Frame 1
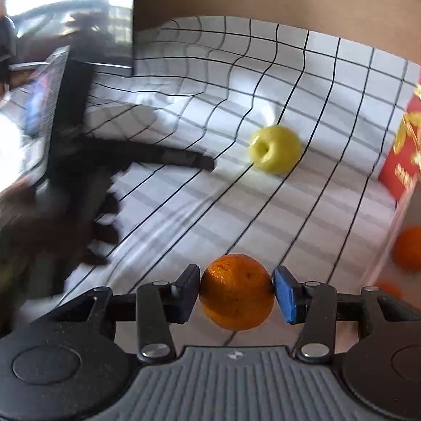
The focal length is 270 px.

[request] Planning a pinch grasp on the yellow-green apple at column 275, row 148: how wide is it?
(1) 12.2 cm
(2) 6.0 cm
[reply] (2)
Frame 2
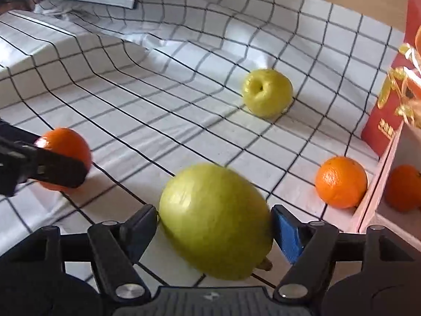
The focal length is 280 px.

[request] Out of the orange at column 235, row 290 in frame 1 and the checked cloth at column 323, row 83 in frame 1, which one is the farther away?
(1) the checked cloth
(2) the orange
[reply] (1)
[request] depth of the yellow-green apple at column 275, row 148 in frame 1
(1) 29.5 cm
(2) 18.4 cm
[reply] (1)
